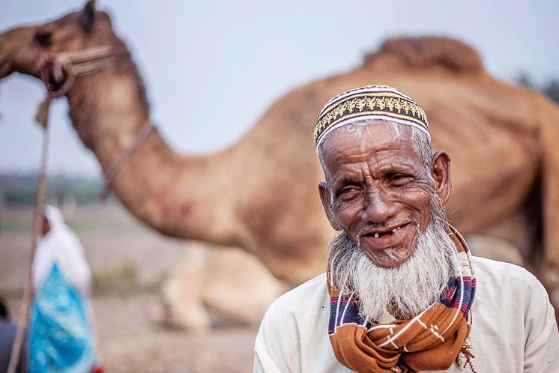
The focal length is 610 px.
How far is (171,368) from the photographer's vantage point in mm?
6507

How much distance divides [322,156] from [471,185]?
8.92ft

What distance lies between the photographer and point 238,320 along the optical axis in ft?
30.8

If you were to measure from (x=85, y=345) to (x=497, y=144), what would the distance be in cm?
407

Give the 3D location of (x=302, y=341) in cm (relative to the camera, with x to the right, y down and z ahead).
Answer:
(6, 44, 173)

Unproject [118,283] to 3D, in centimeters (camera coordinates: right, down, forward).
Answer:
(-338, 203, 1304)

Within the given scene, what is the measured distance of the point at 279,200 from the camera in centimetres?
415

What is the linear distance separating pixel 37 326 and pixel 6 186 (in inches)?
111

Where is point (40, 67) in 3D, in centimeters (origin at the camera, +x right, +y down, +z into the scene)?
(-165, -82, 429)

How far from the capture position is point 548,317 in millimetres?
1646

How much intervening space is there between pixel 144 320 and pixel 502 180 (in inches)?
282

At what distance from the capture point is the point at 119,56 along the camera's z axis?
456 centimetres

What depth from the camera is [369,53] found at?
4.50m

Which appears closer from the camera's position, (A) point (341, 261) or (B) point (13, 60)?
(A) point (341, 261)

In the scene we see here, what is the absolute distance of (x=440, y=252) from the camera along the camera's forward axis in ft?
5.61

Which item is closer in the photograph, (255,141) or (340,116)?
(340,116)

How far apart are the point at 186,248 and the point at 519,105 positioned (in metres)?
7.59

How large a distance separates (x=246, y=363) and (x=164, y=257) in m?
9.06

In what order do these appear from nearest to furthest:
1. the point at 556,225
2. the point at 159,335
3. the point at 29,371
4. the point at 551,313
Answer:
the point at 551,313 < the point at 556,225 < the point at 29,371 < the point at 159,335

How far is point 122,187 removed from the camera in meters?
4.43

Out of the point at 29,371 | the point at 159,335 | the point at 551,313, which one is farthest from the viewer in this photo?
the point at 159,335

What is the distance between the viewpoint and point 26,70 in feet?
14.4

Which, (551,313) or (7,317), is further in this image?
(7,317)
